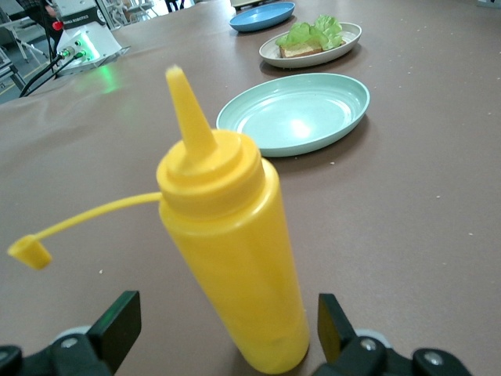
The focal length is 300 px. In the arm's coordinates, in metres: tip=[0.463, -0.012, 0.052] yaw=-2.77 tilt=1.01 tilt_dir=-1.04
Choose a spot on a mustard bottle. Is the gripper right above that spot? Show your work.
Mustard bottle: pixel (232, 258)
Where the gripper would land: (232, 299)
Error right in the picture ≈ 0.019 m
Error up in the picture ≈ -0.021 m, after correcting for the viewing angle (in raw pixels, the point is above the landing spot)
Picture right, in the arm's axes = (cos(yaw), sin(yaw)) = (cos(-2.77), sin(-2.77)) = (-0.932, -0.363)
Picture up, in the arm's axes = (-sin(yaw), cos(yaw)) = (0.363, -0.932)
Move = error right * picture right + error up * picture up = 0.019 * (-0.932, -0.363) + (-0.021) * (0.363, -0.932) = (-0.025, 0.013) m
Target = tip + move = (0.463, -0.012) + (-0.025, 0.013) = (0.438, 0.001) m
Distance to move = sqrt((-0.025)^2 + 0.013^2) = 0.028 m
Lined up (within 0.02 m)? 0.028 >= 0.02, so no
